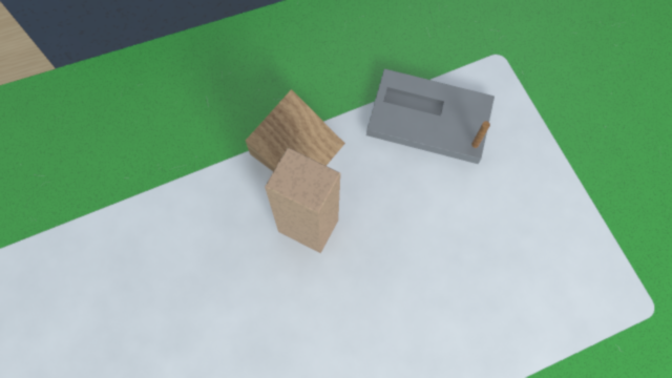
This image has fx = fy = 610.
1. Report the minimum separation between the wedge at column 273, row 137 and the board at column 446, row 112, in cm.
2 centimeters
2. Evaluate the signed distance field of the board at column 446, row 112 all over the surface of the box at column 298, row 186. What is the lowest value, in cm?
9 centimeters
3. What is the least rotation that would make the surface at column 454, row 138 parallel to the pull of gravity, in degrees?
90 degrees
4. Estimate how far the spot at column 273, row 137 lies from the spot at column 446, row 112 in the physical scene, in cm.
17 centimeters
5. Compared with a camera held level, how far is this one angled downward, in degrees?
71 degrees
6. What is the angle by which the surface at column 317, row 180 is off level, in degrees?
0 degrees
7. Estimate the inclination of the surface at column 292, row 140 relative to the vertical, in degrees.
63 degrees
